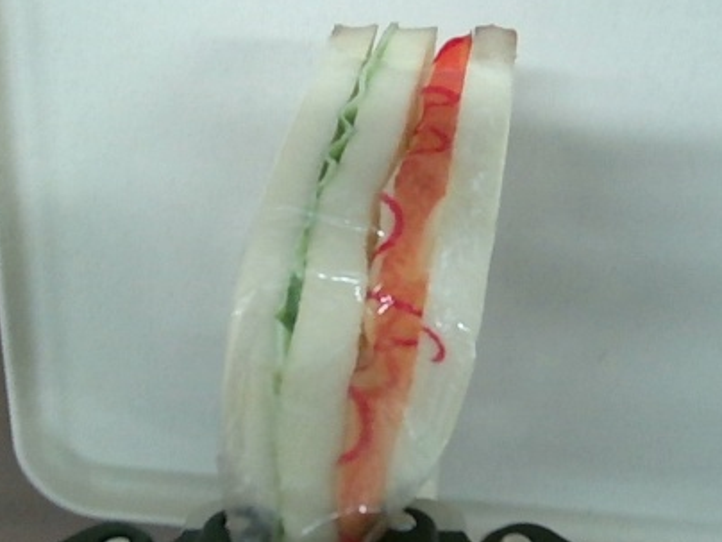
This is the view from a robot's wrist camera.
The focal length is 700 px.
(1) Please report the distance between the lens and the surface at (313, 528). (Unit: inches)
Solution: I'd estimate 4.7 in.
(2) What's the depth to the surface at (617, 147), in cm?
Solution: 23.7 cm from the camera.
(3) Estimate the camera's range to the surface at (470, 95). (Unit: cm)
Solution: Around 16.0 cm.
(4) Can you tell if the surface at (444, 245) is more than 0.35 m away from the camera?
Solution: No.
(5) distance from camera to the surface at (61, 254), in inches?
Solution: 10.6 in, roughly.
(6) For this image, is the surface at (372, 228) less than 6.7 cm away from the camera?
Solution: No.
